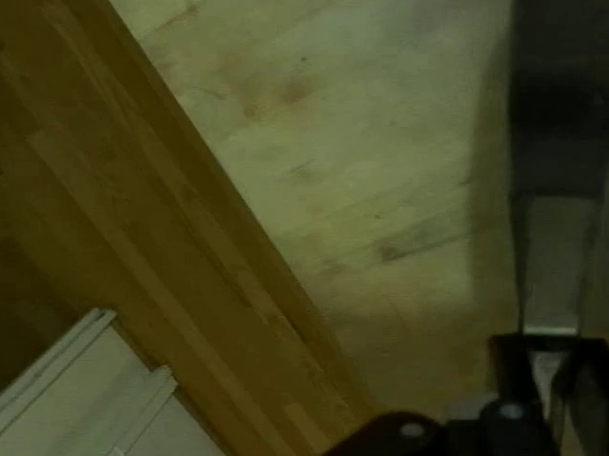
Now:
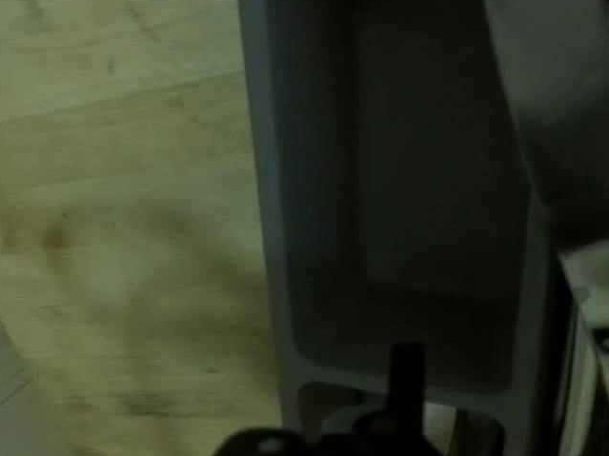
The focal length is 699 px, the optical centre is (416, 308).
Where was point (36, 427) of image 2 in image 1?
[175, 453]
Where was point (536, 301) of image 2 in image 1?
out of view
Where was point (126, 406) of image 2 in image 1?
[379, 254]
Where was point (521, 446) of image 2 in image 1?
out of view
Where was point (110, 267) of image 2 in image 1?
[353, 102]
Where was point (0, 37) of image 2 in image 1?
out of view
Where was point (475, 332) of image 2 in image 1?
out of view
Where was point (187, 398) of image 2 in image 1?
[441, 224]
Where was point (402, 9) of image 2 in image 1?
out of view
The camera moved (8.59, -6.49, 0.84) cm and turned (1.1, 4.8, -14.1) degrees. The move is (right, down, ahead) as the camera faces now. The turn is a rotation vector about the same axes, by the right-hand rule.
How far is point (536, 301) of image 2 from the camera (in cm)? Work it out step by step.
Match in image 1: out of view, so can't triangulate
Estimated depth ≈ 16.5 cm
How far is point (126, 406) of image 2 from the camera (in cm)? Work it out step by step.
Match in image 1: (379, 254)
Lens distortion: small
With the camera's turn undone = (379, 254) rotated by (-1.1, -4.8, 14.1) degrees = (333, 252)
Parallax in x = 333 - 126 = 207 px
Pixels from centre = 333 - 416 = -83 px
Depth = (focal length * move right - pixels from centre * move ahead) / parallax = (699 * 8.59 - (-83) * 0.84) / 207 = (6004.41 - (-69.72)) / 207 = 6074.13 / 207 = 29.3 cm
